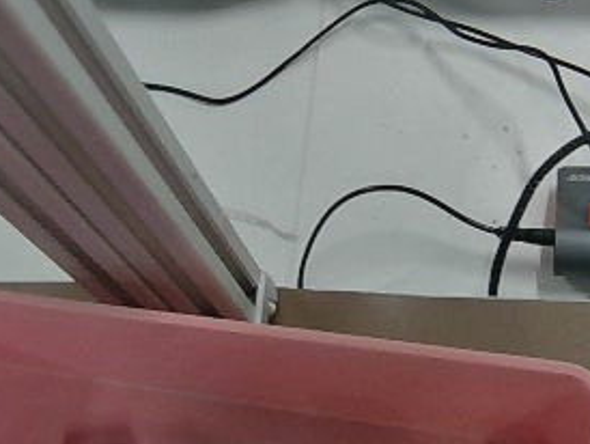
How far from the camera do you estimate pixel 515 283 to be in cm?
56.5

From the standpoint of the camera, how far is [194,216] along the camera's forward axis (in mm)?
375

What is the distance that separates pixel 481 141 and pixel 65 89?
38.6 cm

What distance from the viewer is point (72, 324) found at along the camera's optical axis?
0.398 metres

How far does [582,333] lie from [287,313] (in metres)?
0.136

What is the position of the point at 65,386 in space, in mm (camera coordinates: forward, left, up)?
(477, 109, -78)

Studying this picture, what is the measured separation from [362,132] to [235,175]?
85 millimetres

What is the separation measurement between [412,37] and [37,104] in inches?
16.08

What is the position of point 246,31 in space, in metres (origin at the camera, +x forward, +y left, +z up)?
(0.680, 0.033, 0.129)

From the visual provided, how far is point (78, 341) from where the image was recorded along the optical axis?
0.421 m

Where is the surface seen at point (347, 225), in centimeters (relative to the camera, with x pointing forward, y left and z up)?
(60.4, -3.2, -0.2)

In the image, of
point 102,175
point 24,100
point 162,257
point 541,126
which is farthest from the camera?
point 541,126

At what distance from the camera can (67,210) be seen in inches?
13.37

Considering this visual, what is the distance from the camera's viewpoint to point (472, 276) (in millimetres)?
572

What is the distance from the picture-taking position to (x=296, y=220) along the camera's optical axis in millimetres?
614

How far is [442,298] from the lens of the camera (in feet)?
1.512

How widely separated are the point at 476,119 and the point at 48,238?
0.328 metres

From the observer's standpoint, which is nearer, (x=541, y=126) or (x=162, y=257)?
(x=162, y=257)

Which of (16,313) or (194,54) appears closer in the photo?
(16,313)

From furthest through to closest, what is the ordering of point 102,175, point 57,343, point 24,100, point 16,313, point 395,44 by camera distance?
point 395,44
point 57,343
point 16,313
point 102,175
point 24,100

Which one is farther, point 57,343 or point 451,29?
point 451,29

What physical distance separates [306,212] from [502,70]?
6.05 inches

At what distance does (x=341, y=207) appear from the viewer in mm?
610
